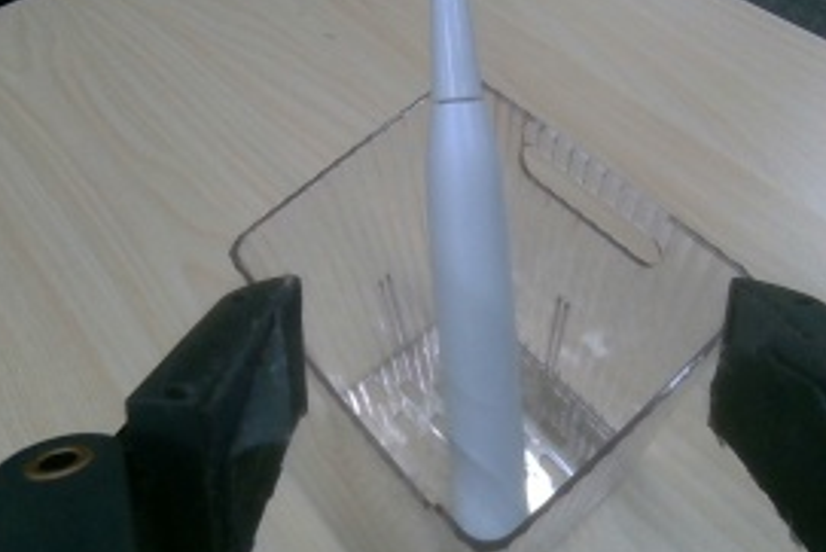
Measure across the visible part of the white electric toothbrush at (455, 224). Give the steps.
Real size ≈ 2.4 cm
Edge pixels: (426, 227), (505, 220)
Size in the image = √((505 - 426)² + (227 - 220)²) = 79 px
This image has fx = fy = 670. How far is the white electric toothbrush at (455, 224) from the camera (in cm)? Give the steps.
Depth = focal length × real size / size in the image = 670 × 2.4 / 79 = 20.4 cm
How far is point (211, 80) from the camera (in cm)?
38.7
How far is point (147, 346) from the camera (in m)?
0.29
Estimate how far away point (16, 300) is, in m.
0.31
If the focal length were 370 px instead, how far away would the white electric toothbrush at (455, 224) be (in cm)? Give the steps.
Depth = focal length × real size / size in the image = 370 × 2.4 / 79 = 11.2 cm
